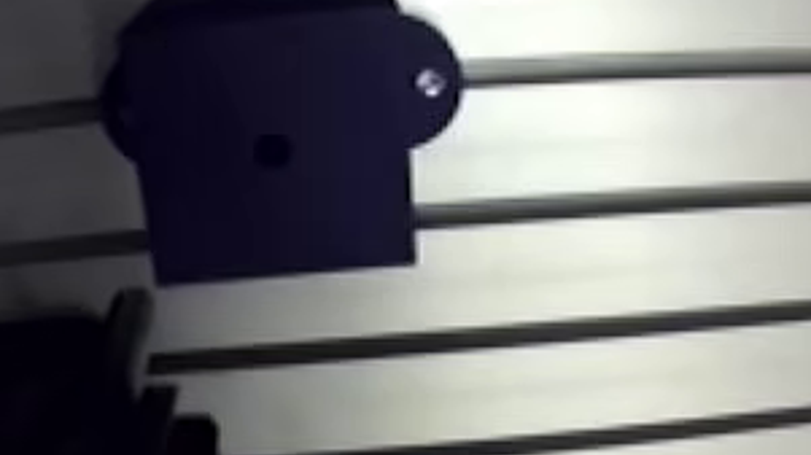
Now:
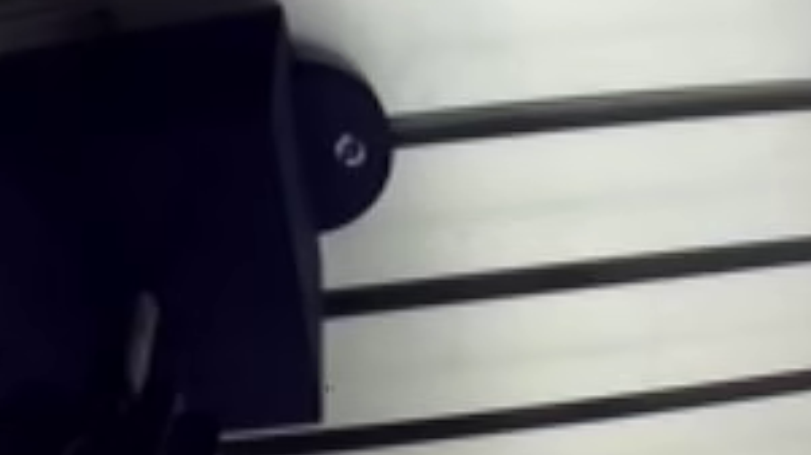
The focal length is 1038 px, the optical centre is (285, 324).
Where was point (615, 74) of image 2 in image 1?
[635, 37]
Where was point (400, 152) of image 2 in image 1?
[467, 91]
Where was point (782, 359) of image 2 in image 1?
[768, 290]
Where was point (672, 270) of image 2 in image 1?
[677, 206]
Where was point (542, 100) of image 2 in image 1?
[578, 59]
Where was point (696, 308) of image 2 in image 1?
[697, 239]
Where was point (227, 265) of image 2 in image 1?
[359, 127]
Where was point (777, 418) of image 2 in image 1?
[765, 346]
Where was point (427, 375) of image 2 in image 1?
[478, 287]
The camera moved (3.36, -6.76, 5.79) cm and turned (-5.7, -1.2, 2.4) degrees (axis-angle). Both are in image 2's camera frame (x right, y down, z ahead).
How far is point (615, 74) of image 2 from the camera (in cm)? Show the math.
In image 1: (635, 37)
Lens distortion: too large to triangulate
Estimated depth ~ 25.0 cm
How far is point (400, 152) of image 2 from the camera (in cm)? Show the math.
In image 1: (467, 91)
Lens distortion: small
Without the rotation = (467, 91) rotated by (5.7, 1.2, -2.4) degrees = (483, -30)
Shift in y = -30 - 152 = -182 px
Pixels from centre = -30 - 324 = -354 px
Depth = (focal length * move down - pixels from centre * move ahead) / shift = (1038 * (-6.76) - (-354) * 5.79) / (-182) = (-7016.88 - (-2049.66)) / (-182) = -4967.22 / (-182) = 27.3 cm
